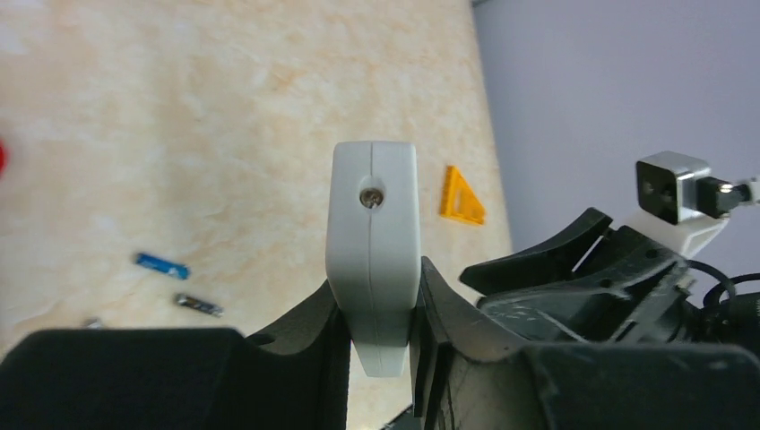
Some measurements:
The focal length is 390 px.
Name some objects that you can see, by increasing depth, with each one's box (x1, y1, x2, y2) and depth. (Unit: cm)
small metal part: [359, 188, 384, 209]; 8.9 cm
small metal part: [134, 253, 190, 280]; 33.2 cm
small metal part: [175, 293, 223, 317]; 33.3 cm
orange triangle: [440, 166, 486, 225]; 70.7 cm

